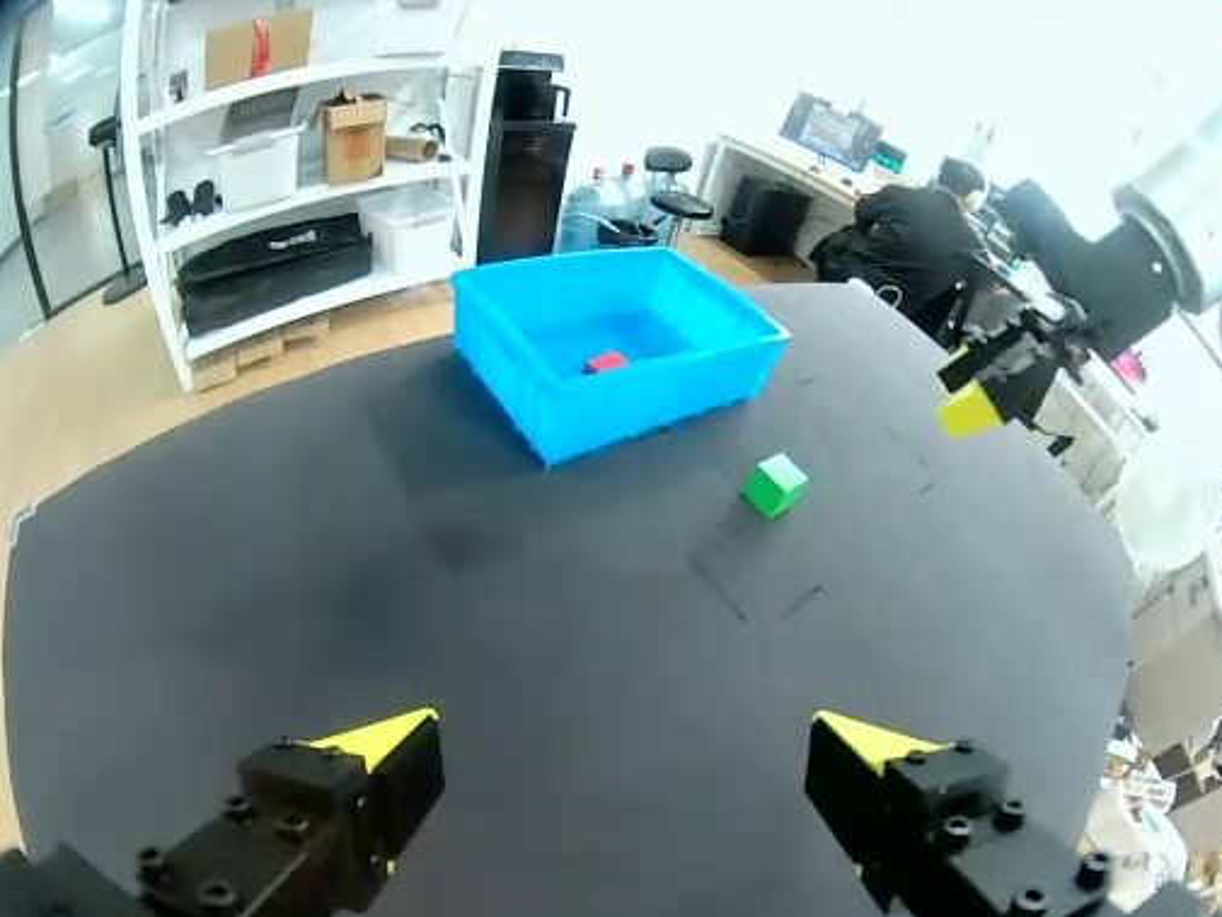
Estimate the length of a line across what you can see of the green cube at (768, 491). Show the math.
Real size ≈ 4.3 cm
Edges: (753, 509), (793, 464)
Size in the image = √((793 − 753)² + (509 − 464)²) = 60 px
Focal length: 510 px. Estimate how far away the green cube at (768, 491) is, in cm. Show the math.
Depth = focal length × real size / size in the image = 510 × 4.3 / 60 = 36.5 cm
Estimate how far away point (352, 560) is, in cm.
26.4
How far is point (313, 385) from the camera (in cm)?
34.0
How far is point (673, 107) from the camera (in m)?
1.795
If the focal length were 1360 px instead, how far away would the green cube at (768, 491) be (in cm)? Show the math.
Depth = focal length × real size / size in the image = 1360 × 4.3 / 60 = 97.5 cm
